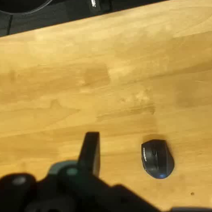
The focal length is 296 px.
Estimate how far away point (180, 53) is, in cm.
59.5
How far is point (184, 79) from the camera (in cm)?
61.4
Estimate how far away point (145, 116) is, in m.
0.655
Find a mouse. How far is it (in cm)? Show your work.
Location: (157, 158)
Opposite edges: (142, 162), (172, 155)
Size in the image = √((172 − 142)² + (162 − 155)²) = 31 px
Real size ≈ 7.0 cm
Depth = focal length × real size ÷ size in the image = 296 × 7.0 ÷ 31 = 66.8 cm
